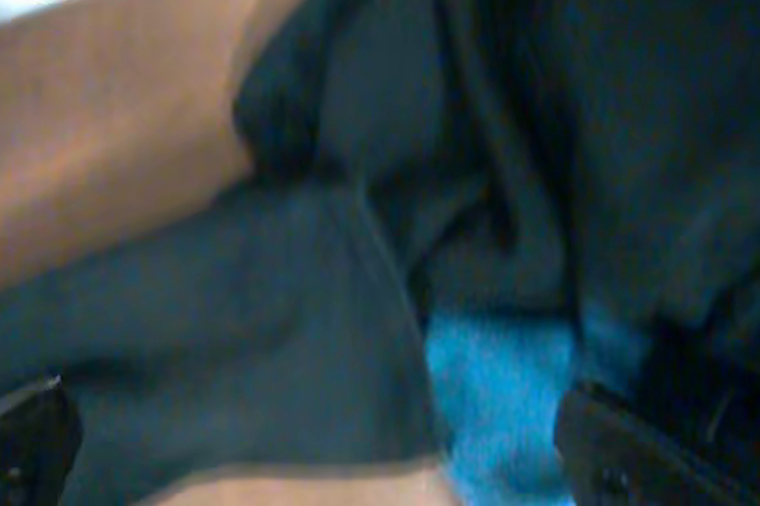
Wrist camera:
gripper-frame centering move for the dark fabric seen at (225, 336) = 4.2 centimeters to the left; 7.9 centimeters down
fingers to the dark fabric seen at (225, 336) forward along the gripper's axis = 12.3 centimeters
